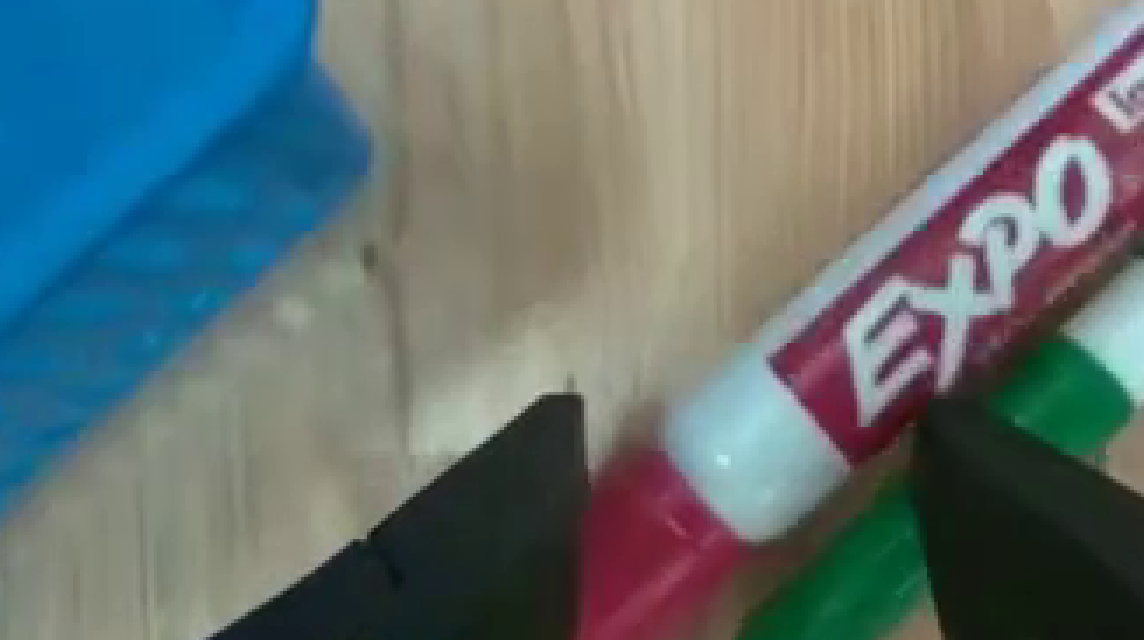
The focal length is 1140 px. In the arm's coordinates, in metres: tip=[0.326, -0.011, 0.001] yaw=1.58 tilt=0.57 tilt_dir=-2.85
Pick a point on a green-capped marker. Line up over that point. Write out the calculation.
Green-capped marker: at (841, 606)
Going straight down, the gripper lands at: (759, 453)
Gap right in the picture ≈ 0.008 m
Gap up in the picture ≈ -0.015 m
Picture right, in the arm's axes = (cos(yaw), sin(yaw)) = (cos(1.58), sin(1.58)) = (-0.009, 1.000)
Picture up, in the arm's axes = (-sin(yaw), cos(yaw)) = (-1.000, -0.009)
Move = gap right × picture right + gap up × picture up = 0.008 × (-0.009, 1.000) + (-0.015) × (-1.000, -0.009) = (0.015, 0.008) m
Goal = tip + move = (0.326, -0.011) + (0.015, 0.008) = (0.341, -0.003) m
Length of the move = √(0.015² + 0.008²) = 0.017 m
Lined up before the move (within 0.02 m)? 0.017 < 0.02, so yes
